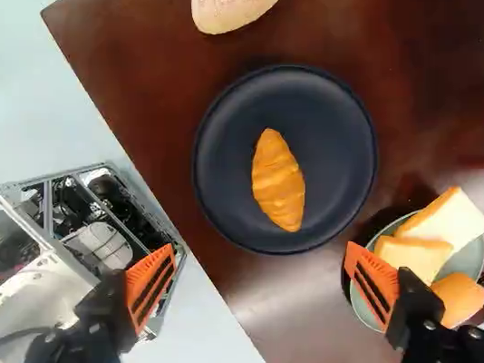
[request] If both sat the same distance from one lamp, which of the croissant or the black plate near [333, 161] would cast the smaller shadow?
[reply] the croissant
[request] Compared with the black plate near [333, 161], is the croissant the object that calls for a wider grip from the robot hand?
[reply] no
